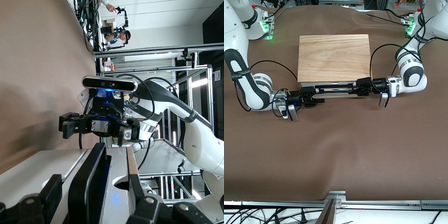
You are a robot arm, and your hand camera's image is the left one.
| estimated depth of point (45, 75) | 48.9 centimeters. |
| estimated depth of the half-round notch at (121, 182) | 21.7 centimeters. |
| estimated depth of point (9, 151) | 31.8 centimeters. |
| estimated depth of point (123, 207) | 16.4 centimeters. |
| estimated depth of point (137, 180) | 14.3 centimeters. |
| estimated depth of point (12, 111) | 33.3 centimeters. |
